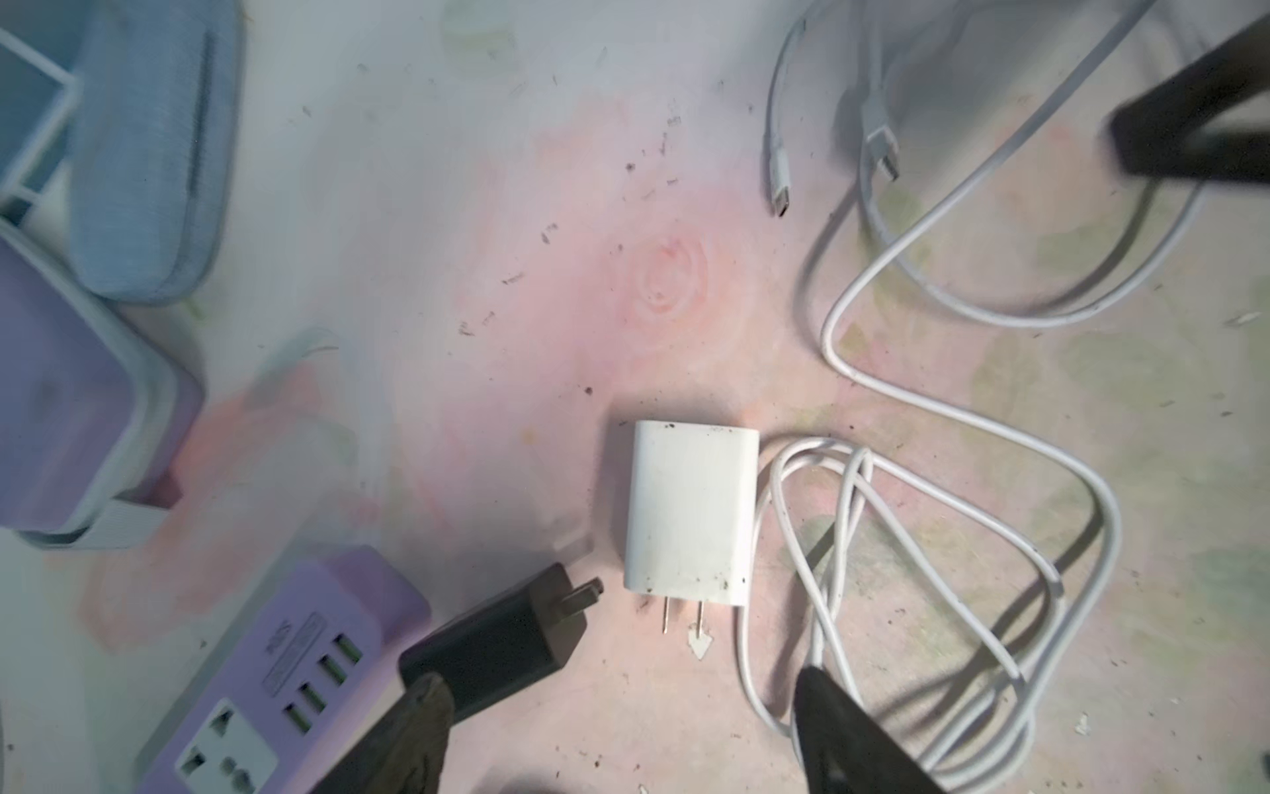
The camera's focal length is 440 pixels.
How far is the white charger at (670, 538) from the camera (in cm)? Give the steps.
Real span ≈ 4.5 cm
Edges: (625, 535), (752, 545)
Apparent span = √((752 - 625)² + (545 - 535)²) = 127 px
Distance = focal length · real span / apparent span = 440 · 4.5 / 127 = 15.6 cm
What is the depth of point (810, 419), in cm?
17.8
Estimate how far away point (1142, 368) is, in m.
0.165
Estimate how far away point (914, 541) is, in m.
0.164
